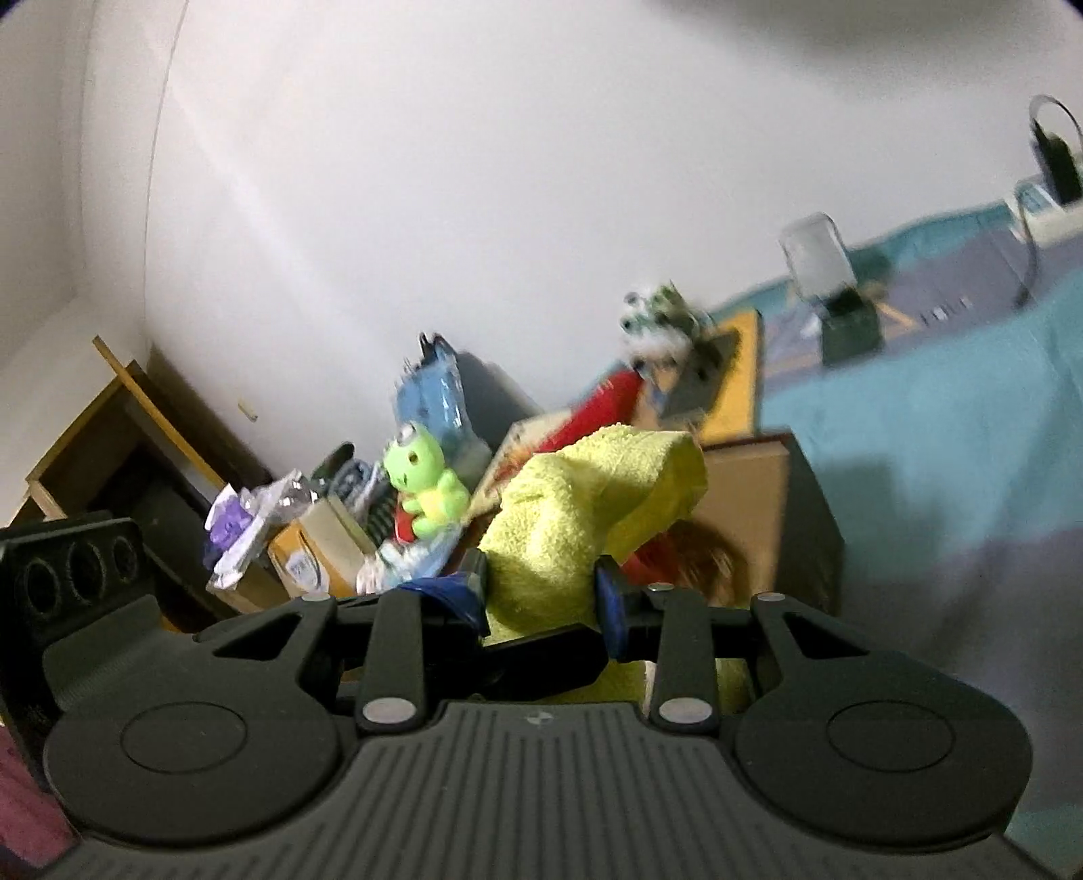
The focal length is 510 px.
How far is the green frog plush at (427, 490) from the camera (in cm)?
82.4
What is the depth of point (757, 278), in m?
0.597
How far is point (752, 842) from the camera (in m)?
0.034
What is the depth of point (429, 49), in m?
0.529
